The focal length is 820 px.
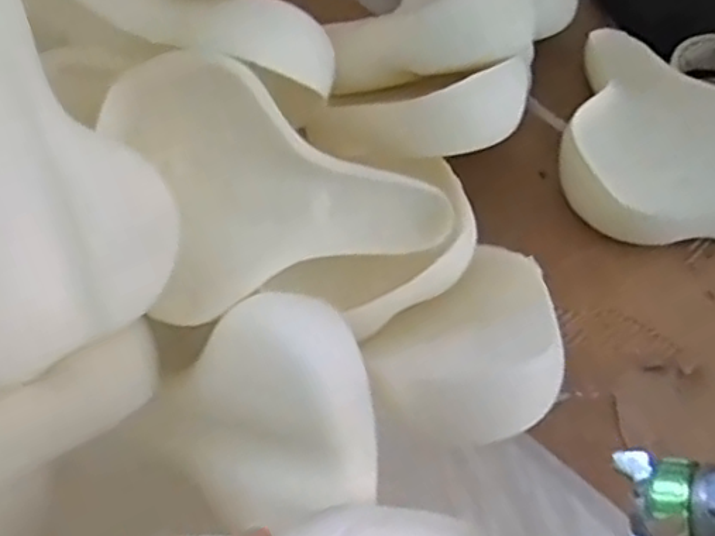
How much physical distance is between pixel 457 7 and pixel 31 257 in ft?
1.103

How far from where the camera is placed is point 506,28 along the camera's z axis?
0.599 meters

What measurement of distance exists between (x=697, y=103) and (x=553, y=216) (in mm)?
165

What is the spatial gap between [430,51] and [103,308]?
11.65 inches

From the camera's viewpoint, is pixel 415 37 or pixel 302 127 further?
pixel 302 127

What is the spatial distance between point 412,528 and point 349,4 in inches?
23.50

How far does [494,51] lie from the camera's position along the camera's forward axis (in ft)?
1.955

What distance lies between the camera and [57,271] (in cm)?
48.5

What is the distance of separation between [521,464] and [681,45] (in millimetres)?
438

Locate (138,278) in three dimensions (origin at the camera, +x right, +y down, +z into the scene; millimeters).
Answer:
(-141, 6, 523)

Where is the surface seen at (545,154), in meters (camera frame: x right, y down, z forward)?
(0.173, -0.107, 0.762)

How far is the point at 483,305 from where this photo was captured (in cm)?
63.8

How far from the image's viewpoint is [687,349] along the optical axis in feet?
2.157

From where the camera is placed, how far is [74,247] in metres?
0.488

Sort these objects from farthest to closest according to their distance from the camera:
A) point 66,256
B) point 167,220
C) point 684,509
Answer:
1. point 167,220
2. point 66,256
3. point 684,509

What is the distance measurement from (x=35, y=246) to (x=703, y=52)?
0.647m

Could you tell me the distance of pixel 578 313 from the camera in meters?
0.688

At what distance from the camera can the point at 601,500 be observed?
24.07 inches

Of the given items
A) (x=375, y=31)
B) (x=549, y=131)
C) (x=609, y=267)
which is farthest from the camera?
(x=549, y=131)

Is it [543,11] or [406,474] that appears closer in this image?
[406,474]

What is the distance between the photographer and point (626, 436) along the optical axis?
64.5cm

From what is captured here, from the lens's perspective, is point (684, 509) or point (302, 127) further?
point (302, 127)

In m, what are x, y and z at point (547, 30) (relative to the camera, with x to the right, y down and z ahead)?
(0.186, -0.234, 0.792)
